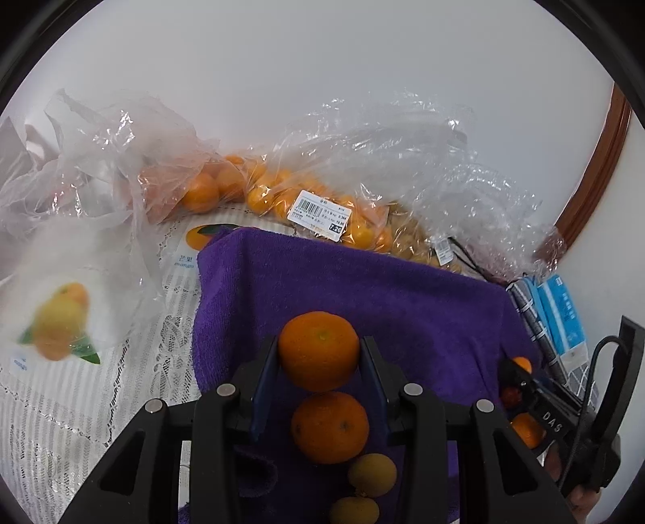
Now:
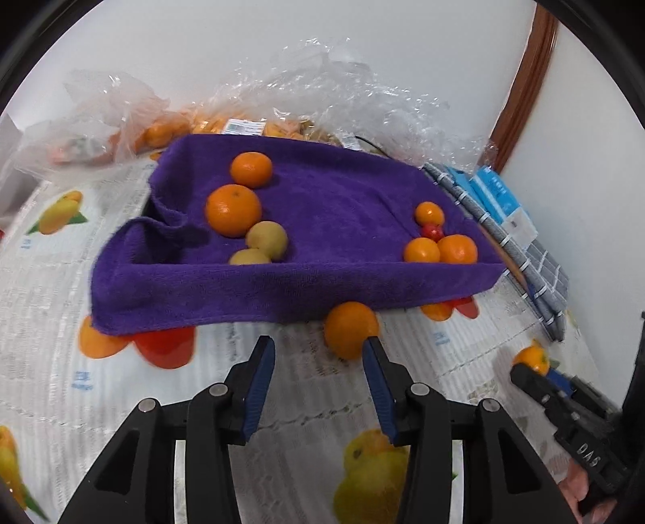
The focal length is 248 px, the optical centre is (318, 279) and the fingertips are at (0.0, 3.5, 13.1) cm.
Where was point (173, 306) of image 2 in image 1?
out of view
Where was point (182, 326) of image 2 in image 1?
out of view
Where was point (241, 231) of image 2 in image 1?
[342, 460]
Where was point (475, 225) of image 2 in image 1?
[545, 372]
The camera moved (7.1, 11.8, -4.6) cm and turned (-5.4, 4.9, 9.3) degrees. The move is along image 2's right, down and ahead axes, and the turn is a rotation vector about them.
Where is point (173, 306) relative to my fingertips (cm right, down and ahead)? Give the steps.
Match in image 1: out of view, so can't triangulate
Depth by eye ≈ 11.4 cm
Right of the camera ≈ -7.6 cm
Down from the camera ≈ 1.4 cm
Offset = (right, down, depth) − fingertips = (-7.6, 1.4, 11.4) − (0.0, 3.5, 13.1) = (-7.6, -2.1, -1.7) cm
Would closing now pinch that exact spot? no
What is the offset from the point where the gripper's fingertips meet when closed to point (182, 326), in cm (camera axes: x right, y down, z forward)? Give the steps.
Match in image 1: out of view, so can't triangulate
Depth by eye ≈ 12.3 cm
Right of the camera ≈ -7.7 cm
Down from the camera ≈ 2.6 cm
Offset = (right, down, depth) − fingertips = (-7.7, 2.6, 12.3) − (0.0, 3.5, 13.1) = (-7.7, -0.9, -0.8) cm
Would closing now pinch that exact spot? no
